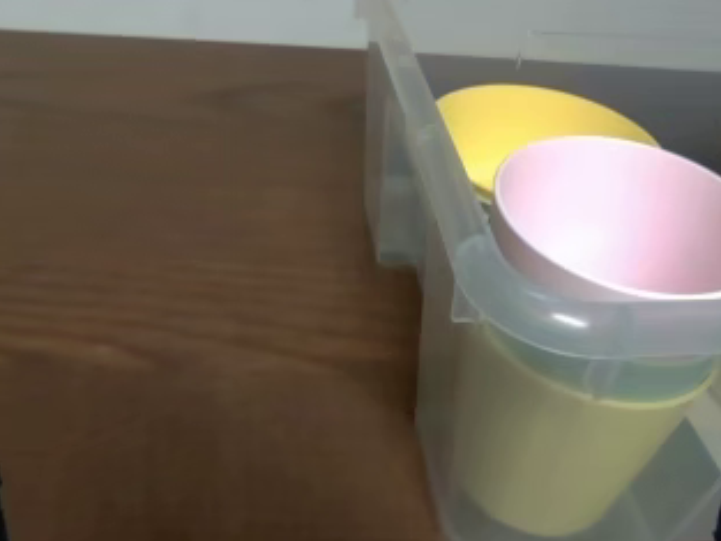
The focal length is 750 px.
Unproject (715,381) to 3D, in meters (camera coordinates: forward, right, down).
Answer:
(0.200, 0.094, 0.029)

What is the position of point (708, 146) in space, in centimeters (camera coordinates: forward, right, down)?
(46.4, 21.6, -7.8)

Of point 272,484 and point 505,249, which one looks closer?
point 505,249

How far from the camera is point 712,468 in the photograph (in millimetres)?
241

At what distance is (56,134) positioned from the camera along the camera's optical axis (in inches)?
17.99

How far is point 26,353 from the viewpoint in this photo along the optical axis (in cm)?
32.2

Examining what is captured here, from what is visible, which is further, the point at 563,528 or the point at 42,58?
the point at 42,58

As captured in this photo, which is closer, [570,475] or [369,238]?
[570,475]

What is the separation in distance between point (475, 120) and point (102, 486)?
10.06 inches

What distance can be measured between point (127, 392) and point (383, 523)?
4.64 inches

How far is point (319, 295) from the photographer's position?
369mm

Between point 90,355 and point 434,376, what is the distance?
0.15 m

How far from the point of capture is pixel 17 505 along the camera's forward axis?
10.55 inches

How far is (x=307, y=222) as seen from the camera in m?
0.41

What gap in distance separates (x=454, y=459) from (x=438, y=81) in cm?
23.0

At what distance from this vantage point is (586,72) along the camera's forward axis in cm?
42.4

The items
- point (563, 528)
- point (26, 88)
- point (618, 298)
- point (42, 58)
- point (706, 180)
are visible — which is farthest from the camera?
point (42, 58)

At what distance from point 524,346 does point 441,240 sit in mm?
36

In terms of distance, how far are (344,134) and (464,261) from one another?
0.32 m

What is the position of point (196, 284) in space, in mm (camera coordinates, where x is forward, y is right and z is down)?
(367, -80, 6)

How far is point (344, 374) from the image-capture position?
0.33 metres

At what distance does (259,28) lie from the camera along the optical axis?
573 millimetres

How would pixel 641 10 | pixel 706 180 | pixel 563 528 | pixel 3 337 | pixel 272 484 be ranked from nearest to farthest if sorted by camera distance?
pixel 706 180
pixel 563 528
pixel 272 484
pixel 3 337
pixel 641 10
